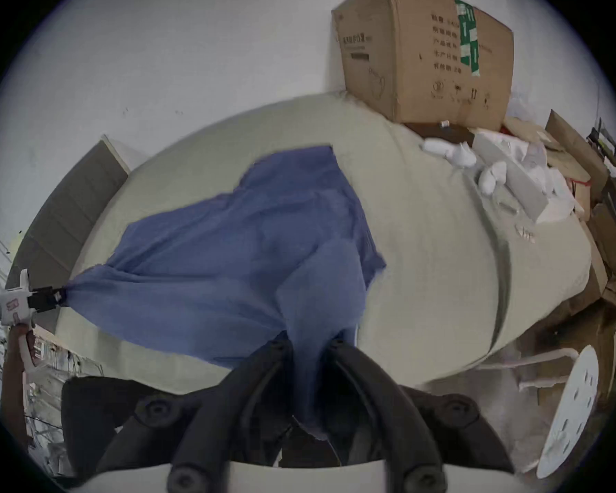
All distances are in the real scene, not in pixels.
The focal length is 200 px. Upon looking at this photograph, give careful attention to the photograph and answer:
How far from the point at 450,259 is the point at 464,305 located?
6.6 centimetres

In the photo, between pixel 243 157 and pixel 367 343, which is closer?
pixel 367 343

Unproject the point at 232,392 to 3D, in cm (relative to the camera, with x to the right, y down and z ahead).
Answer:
(-2.6, 5.0, 5.1)

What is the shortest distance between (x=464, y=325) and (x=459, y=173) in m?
0.321

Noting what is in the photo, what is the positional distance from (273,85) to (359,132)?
70.6 centimetres

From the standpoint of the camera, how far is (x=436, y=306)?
0.194 meters

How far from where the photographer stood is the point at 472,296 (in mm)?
187

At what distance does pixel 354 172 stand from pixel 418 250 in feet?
0.645

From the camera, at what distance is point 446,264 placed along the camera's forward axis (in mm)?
220

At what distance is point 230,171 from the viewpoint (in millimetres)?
450

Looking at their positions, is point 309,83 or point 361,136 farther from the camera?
point 309,83

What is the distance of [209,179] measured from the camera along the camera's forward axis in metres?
0.452

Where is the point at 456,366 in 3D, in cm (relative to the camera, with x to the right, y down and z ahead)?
(16.7, 13.2, 14.9)

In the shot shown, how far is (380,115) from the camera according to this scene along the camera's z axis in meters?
0.540

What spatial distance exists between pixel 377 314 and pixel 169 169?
2.760 ft

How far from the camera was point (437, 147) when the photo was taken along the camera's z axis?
0.356m

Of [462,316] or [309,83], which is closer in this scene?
[462,316]

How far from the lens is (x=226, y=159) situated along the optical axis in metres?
0.504

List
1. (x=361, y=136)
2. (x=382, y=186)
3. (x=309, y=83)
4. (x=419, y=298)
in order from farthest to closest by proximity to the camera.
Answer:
(x=309, y=83)
(x=361, y=136)
(x=382, y=186)
(x=419, y=298)

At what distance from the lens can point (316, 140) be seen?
0.465 metres

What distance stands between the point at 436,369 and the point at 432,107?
68.7cm

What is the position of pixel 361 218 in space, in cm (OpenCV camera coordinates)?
(7.6, -4.0, 27.3)

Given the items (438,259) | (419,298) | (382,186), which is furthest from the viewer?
(382,186)
